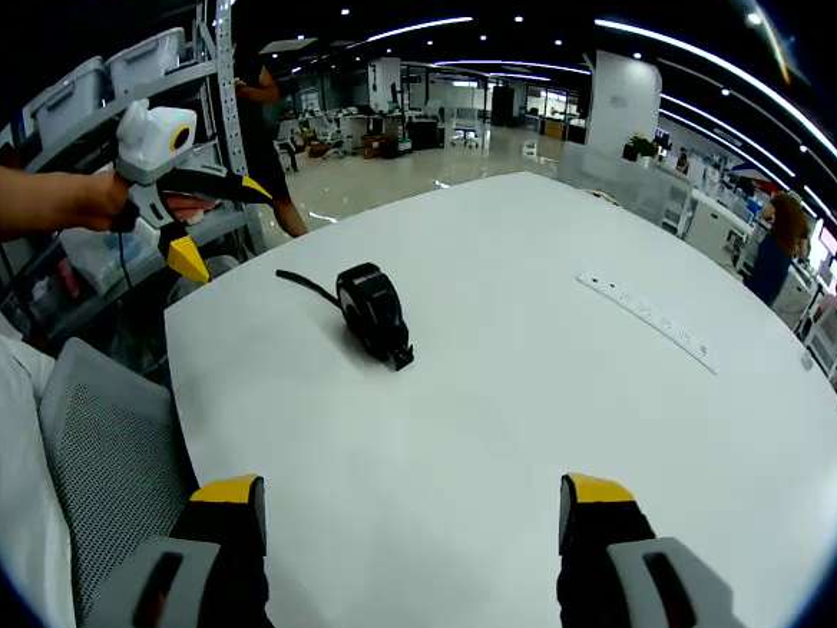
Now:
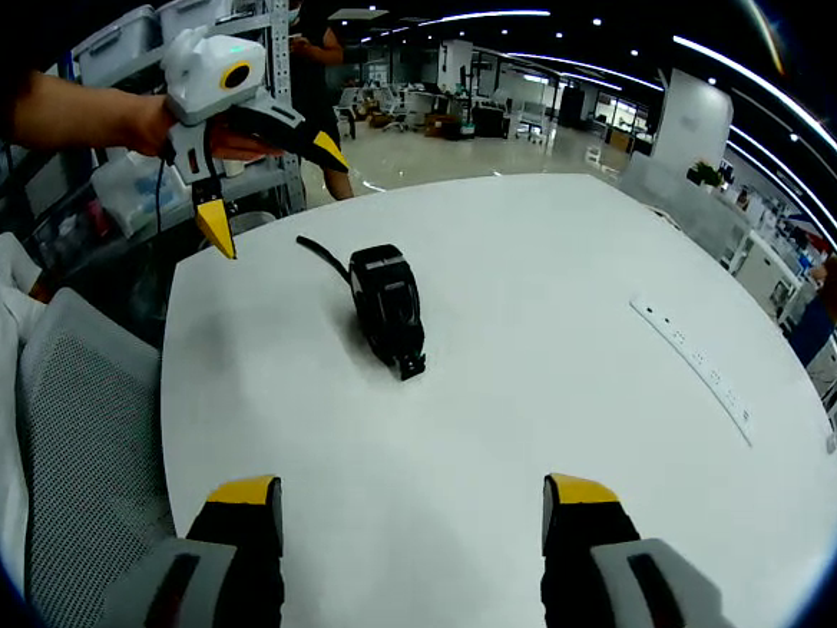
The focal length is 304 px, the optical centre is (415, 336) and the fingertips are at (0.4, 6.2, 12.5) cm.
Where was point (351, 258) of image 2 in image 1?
[338, 278]
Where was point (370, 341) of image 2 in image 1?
[365, 343]
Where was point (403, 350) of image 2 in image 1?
[393, 346]
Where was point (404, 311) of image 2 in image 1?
[391, 313]
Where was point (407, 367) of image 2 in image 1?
[400, 358]
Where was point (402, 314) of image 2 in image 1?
[390, 316]
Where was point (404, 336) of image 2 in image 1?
[393, 334]
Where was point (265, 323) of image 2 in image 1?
[262, 346]
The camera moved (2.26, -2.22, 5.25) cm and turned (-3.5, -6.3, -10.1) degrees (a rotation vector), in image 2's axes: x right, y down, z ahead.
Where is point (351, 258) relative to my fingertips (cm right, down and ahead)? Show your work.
Match in image 1: (338, 278)
Lens distortion: small
Without the rotation = (338, 278) rotated by (3.5, 6.3, 10.1) degrees = (385, 250)
Shift in x = 385 - 351 = 34 px
Pixels from centre = 385 - 415 = -30 px
Depth = (focal length · move right - pixels from centre · move ahead) / shift = (304 · 2.26 - (-30) · 5.25) / 34 = (687.04 - (-157.5)) / 34 = 844.54 / 34 = 24.8 cm
Right of the camera ≈ -5.4 cm
Down from the camera ≈ -6.7 cm
Offset = (right, down, depth) - fingertips = (-5.4, -6.7, 24.8) - (0.4, 6.2, 12.5) = (-5.8, -12.9, 12.3) cm
Between the fingers? no
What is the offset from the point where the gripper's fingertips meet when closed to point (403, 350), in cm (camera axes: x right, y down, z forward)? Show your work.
Match in image 1: (393, 346)
Lens distortion: small
Without the rotation = (393, 346) rotated by (3.5, 6.3, 10.1) degrees = (427, 326)
Shift in x = 427 - 403 = 24 px
Pixels from centre = 427 - 415 = 12 px
Depth = (focal length · move right - pixels from centre · move ahead) / shift = (304 · 2.26 - 12 · 5.25) / 24 = (687.04 - 63) / 24 = 624.04 / 24 = 26.0 cm
Right of the camera = (x - centre x) · depth / focal length = (403 - 415) · 26.0 / 304 = -1.0 cm
Down from the camera = (y - centre y) · depth / focal length = (350 - 336) · 26.0 / 304 = 1.2 cm
Offset = (right, down, depth) - fingertips = (-1.0, 1.2, 26.0) - (0.4, 6.2, 12.5) = (-1.4, -5.0, 13.5) cm
Between the fingers? no
